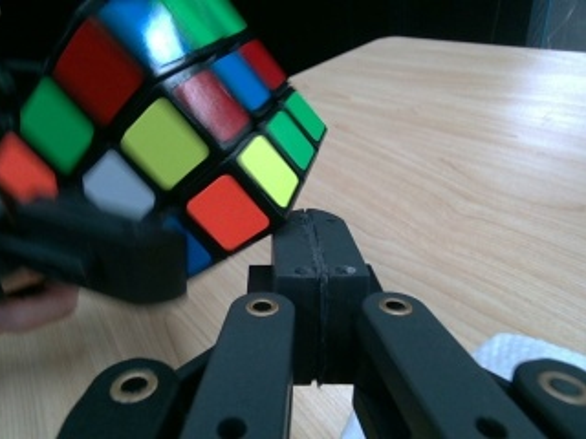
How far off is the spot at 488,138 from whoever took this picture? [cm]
roughly 32.0 cm
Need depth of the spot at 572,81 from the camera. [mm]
roughly 370 mm
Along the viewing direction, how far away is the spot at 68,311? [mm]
roughly 172 mm
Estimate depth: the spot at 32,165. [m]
roughly 0.079 m
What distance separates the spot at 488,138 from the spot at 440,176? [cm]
roughly 6.5 cm
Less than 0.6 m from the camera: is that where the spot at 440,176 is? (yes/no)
yes
